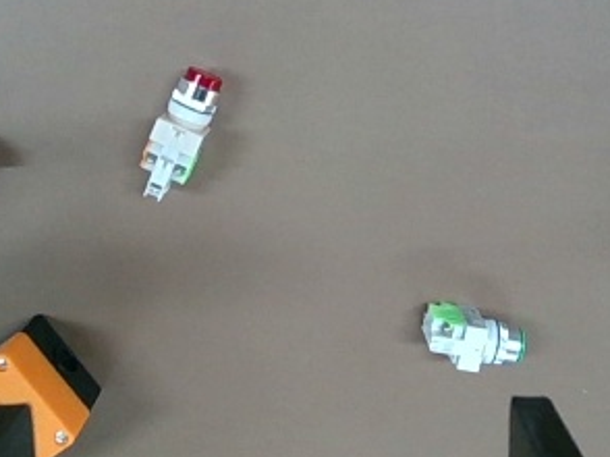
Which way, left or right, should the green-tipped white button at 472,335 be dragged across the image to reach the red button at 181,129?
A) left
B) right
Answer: A
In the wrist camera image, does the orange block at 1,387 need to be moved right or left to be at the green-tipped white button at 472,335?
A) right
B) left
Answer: A
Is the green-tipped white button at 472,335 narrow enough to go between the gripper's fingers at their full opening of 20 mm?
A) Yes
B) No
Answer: B
